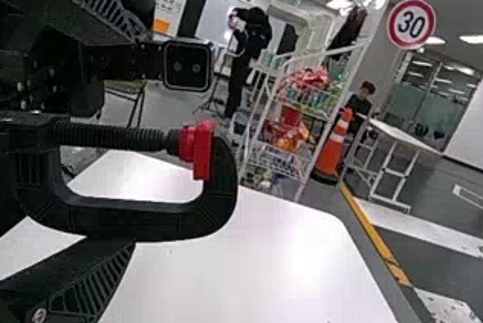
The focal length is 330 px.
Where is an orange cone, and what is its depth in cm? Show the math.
Location: (324, 172)
Endpoints: (322, 181), (352, 114)
Size in the image = √((352 − 322)² + (181 − 114)²) = 73 px
Physical size ≈ 75.2 cm
Distance = focal length × physical size ÷ size in the image = 330 × 75.2 ÷ 73 = 339.9 cm
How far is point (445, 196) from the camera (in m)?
4.737
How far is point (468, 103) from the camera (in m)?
6.209
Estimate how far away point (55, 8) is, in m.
0.135
